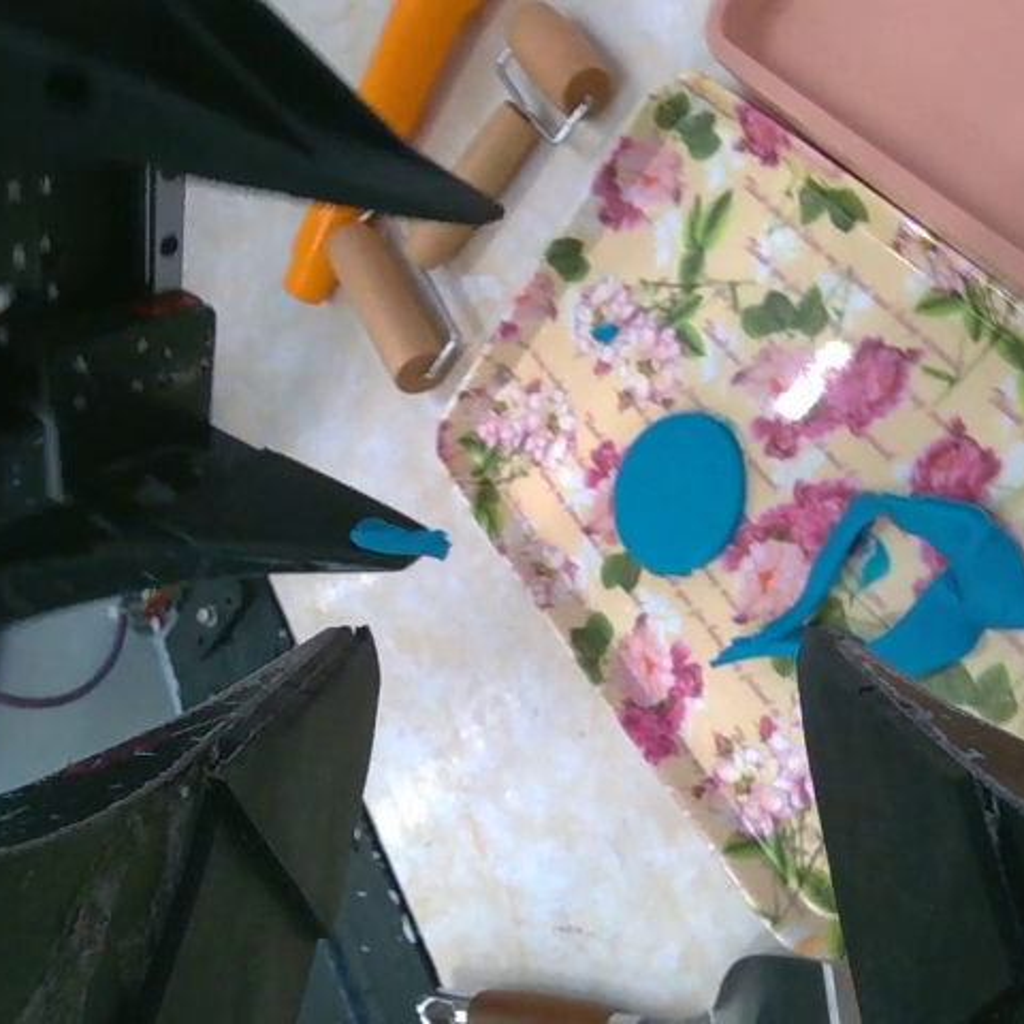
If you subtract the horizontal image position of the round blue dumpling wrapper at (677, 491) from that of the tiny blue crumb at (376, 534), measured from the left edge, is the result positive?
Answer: no
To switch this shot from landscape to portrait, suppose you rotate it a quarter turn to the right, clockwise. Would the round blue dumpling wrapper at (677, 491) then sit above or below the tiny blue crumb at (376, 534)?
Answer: below
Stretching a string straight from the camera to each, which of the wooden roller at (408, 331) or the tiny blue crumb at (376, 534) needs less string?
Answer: the tiny blue crumb
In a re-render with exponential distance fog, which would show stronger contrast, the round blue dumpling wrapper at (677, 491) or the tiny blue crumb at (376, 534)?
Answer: the tiny blue crumb
